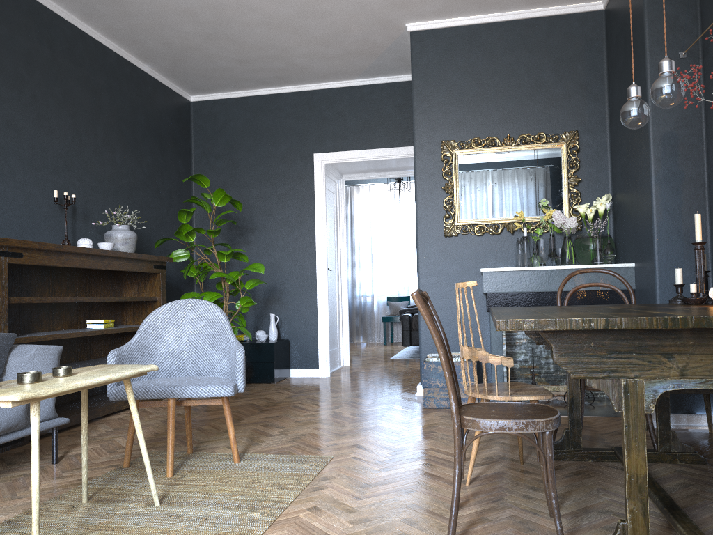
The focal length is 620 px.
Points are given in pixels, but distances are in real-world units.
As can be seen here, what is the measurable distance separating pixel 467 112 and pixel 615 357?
3534mm

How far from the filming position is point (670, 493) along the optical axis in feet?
7.87

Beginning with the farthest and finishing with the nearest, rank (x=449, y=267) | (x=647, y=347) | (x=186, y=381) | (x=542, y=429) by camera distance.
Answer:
(x=449, y=267) → (x=186, y=381) → (x=542, y=429) → (x=647, y=347)

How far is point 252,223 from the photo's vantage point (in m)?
6.47

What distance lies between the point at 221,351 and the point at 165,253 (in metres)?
3.14

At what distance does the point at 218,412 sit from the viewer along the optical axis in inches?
174

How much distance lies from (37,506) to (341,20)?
4210mm

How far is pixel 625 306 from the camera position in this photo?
2.61 meters

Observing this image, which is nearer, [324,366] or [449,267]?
[449,267]

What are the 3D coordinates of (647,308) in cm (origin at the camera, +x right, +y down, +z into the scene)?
(110, 12, 233)

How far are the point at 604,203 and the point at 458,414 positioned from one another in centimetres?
303

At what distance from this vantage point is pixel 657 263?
11.8 feet

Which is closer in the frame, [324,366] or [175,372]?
[175,372]

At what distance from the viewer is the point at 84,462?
7.98ft

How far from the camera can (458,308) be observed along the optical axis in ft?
8.91

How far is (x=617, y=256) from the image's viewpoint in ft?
15.0

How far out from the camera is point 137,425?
92.8 inches

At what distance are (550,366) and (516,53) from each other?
245cm

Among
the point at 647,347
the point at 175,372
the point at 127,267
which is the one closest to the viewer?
the point at 647,347

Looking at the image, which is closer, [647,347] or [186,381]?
[647,347]

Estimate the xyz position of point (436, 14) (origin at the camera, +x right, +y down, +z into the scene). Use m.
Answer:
(0.63, -2.07, 4.85)

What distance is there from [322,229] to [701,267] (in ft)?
13.2

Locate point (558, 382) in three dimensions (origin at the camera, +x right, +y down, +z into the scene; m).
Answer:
(1.54, 0.80, 4.69)
